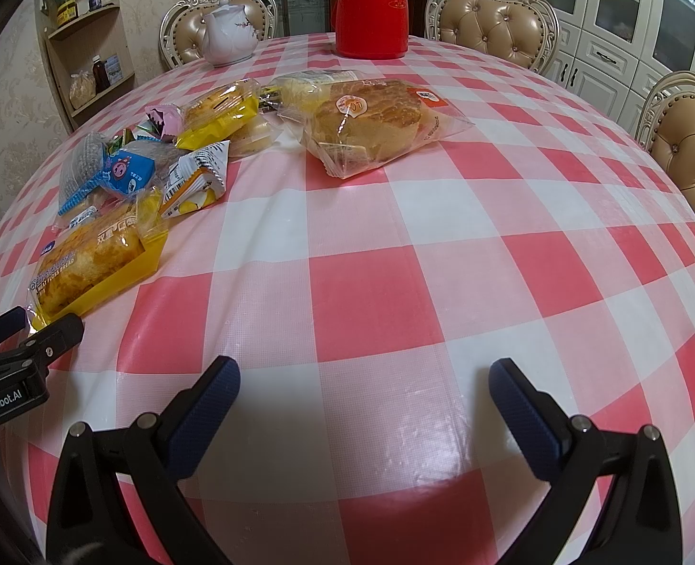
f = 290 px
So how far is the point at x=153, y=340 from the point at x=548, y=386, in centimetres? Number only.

18.4

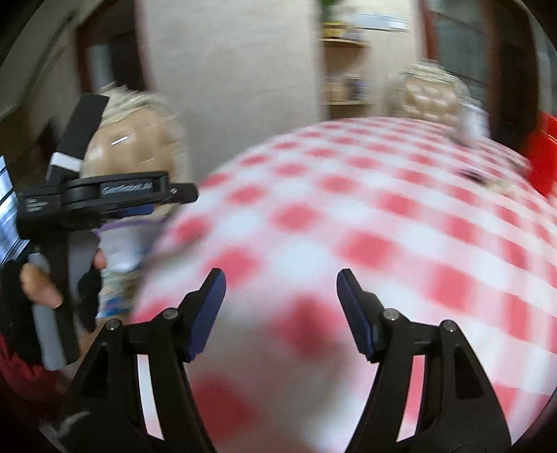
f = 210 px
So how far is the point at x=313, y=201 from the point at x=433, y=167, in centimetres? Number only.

28.3

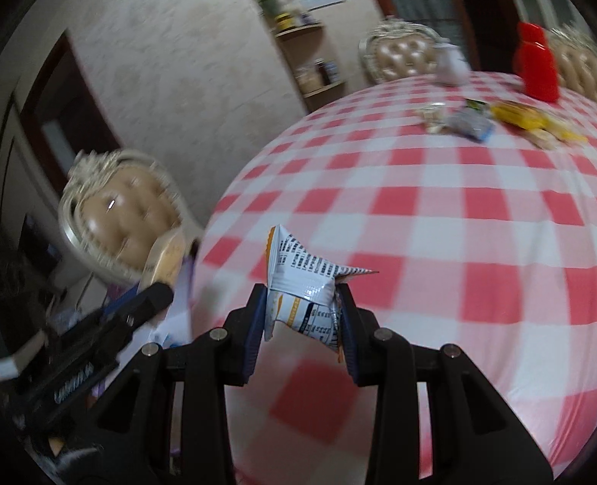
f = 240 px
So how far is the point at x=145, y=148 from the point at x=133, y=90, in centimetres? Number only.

32.8

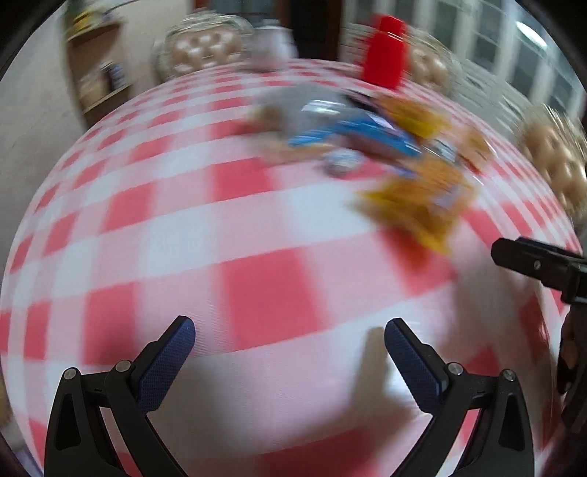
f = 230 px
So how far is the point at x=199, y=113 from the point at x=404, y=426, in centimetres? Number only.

39.8

